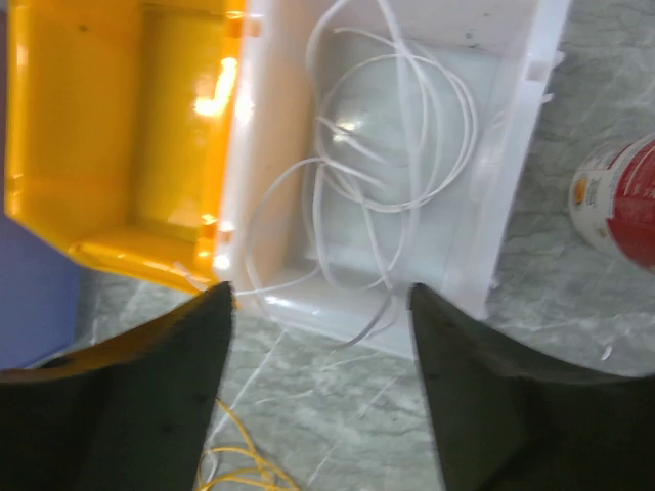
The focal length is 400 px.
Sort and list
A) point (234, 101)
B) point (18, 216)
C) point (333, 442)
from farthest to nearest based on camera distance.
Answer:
point (333, 442) → point (18, 216) → point (234, 101)

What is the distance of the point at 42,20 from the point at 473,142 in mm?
226

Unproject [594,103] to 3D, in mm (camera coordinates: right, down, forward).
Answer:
(136, -74, 210)

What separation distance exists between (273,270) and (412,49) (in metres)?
0.15

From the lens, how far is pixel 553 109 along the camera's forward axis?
0.703 ft

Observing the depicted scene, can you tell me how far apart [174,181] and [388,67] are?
15.6cm

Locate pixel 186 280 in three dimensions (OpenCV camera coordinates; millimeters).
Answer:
(-86, 22, 234)

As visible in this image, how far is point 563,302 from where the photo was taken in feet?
0.75

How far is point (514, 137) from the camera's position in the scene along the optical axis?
15.1 cm

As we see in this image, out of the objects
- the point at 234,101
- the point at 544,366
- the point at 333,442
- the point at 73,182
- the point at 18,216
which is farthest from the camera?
the point at 333,442

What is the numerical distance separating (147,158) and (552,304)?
0.891ft

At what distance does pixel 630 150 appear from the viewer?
0.17m

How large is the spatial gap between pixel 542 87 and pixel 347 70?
4.60 inches

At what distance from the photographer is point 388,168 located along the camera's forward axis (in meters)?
0.23

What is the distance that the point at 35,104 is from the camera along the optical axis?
0.657ft

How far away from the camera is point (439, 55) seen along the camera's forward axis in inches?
8.52

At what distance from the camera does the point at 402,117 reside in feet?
0.75

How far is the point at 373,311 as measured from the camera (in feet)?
0.72

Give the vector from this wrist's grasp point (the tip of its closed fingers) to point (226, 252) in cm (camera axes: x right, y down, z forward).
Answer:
(-4.4, -1.4, 3.5)

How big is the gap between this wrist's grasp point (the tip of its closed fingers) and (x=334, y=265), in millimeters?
105

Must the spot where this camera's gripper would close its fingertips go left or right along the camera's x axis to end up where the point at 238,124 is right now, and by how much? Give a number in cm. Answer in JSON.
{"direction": "left", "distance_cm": 3.6}

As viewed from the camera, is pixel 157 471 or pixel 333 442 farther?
pixel 333 442

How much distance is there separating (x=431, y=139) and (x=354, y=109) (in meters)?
0.05

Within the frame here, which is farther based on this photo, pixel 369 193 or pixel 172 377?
pixel 369 193

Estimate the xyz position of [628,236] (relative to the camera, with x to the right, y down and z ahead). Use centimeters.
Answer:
(11.6, -0.3, 15.7)

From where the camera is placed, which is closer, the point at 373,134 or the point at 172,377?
the point at 172,377

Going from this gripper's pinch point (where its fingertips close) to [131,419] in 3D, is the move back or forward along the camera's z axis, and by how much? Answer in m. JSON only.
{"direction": "back", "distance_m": 0.075}
